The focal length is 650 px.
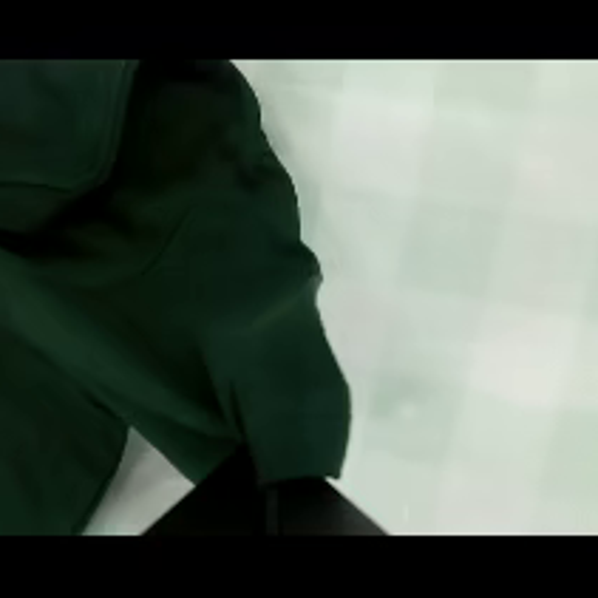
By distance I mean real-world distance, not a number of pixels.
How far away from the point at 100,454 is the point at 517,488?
8.11 inches

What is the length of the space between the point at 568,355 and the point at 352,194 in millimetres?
123

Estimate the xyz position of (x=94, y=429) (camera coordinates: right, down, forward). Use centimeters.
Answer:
(-10.4, 6.6, 32.1)

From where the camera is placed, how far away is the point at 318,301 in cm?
31.6

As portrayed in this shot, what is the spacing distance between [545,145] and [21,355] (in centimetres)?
26.1

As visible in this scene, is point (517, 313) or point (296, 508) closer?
point (296, 508)

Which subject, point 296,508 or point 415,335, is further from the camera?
point 415,335

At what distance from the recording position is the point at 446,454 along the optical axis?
0.315 meters

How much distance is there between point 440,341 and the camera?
311 millimetres

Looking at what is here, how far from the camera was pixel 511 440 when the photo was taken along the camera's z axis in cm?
31.0

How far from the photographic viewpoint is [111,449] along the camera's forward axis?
326 mm

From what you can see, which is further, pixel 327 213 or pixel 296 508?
pixel 327 213

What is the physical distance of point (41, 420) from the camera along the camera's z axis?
0.316m

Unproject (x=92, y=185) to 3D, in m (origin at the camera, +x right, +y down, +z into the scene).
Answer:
(-0.093, -0.051, 0.290)

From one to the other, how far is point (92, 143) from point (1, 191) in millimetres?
46

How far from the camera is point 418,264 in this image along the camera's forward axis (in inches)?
12.21

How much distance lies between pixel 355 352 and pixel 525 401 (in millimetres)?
81

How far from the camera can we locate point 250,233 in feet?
0.950

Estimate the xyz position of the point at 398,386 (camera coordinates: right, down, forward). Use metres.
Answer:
(0.048, 0.042, 0.315)

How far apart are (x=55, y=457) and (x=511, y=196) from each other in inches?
10.02

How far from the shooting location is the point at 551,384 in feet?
1.006
